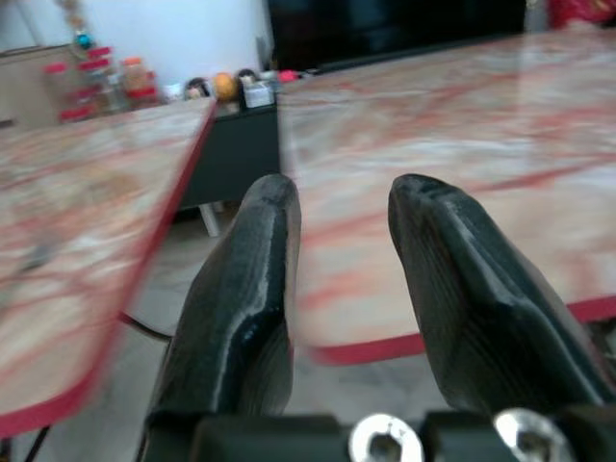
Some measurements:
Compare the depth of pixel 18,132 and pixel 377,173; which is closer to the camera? pixel 377,173
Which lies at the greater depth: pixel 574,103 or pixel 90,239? pixel 574,103
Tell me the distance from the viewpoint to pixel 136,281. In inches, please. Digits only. 11.5
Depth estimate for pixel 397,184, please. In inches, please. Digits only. 3.7
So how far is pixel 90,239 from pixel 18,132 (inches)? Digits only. 29.2
